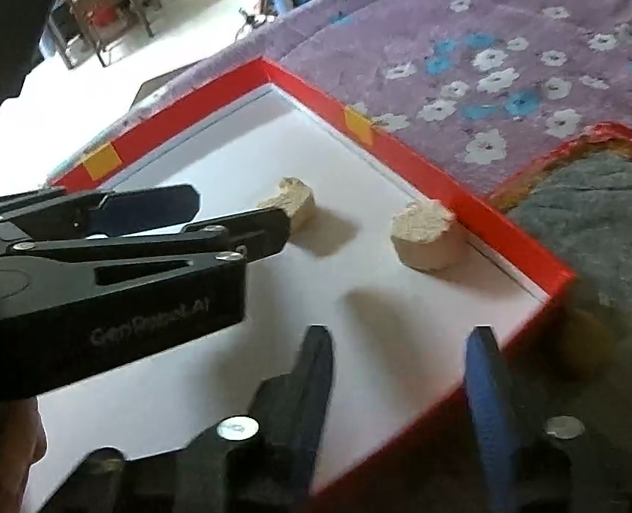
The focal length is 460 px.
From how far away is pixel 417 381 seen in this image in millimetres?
157

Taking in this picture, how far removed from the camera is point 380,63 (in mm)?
303

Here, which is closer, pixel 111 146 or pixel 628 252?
pixel 628 252

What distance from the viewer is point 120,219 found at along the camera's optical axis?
0.187m

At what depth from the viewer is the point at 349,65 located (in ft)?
1.026

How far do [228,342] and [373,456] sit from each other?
9.0 centimetres

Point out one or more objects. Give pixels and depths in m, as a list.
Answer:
- brown round fruit (583, 344): 0.133 m

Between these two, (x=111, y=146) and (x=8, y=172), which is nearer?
(x=111, y=146)

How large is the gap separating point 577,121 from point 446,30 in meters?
0.140

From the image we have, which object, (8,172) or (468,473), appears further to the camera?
(8,172)

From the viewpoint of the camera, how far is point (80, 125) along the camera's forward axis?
218.9cm

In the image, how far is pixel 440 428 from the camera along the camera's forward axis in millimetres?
142

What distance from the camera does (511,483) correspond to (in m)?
0.067

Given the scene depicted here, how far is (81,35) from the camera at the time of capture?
2.988 meters

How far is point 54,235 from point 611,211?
0.232 meters

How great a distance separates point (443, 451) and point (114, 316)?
0.112 m

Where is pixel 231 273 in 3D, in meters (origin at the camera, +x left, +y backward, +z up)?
(0.022, -0.117, -0.005)

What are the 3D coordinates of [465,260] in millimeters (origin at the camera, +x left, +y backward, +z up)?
(-61, -180, -2)
